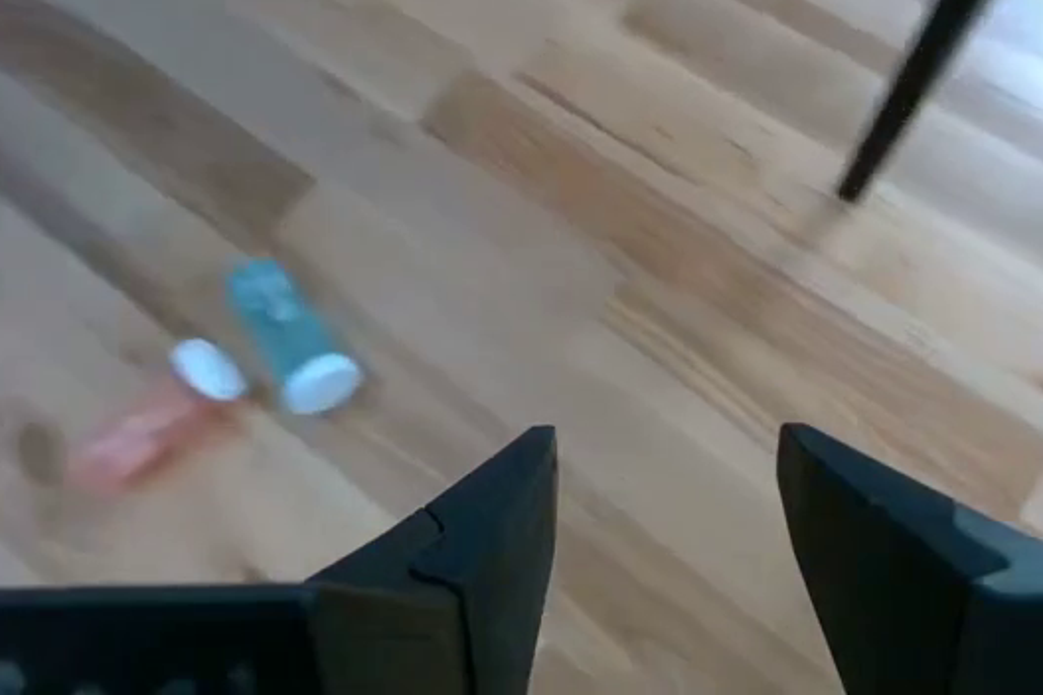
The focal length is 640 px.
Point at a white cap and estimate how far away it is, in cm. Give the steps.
Pixel: (324, 380)
Opposite edges: (283, 402), (357, 365)
Span in the image = sqrt((357 - 283)^2 + (402 - 365)^2) = 83 px
Physical span ≈ 2.9 cm
Distance from the camera = focal length * physical span / span in the image = 640 * 2.9 / 83 = 22.4 cm
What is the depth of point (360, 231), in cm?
26.9
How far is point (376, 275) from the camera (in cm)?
26.4
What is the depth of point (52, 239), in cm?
27.5
